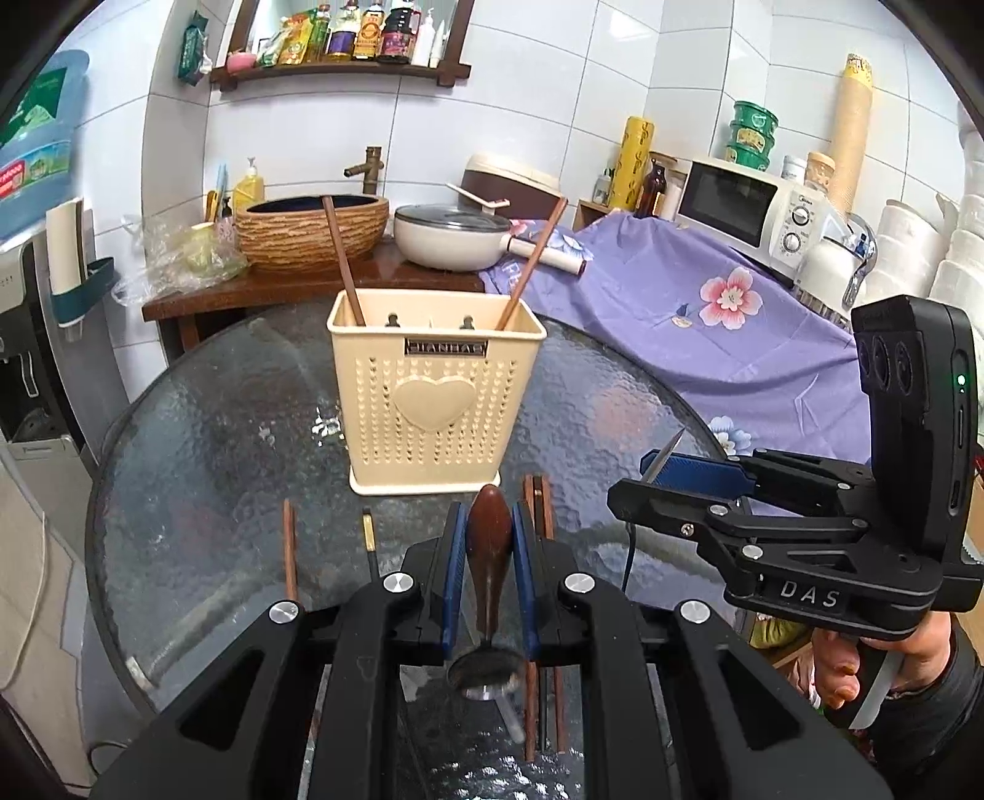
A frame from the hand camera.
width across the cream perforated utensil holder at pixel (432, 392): 5.1 inches
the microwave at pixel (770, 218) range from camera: 24.8 inches
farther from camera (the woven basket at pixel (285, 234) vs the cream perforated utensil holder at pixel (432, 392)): The woven basket
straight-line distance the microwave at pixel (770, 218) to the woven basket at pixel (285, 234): 43.0 inches
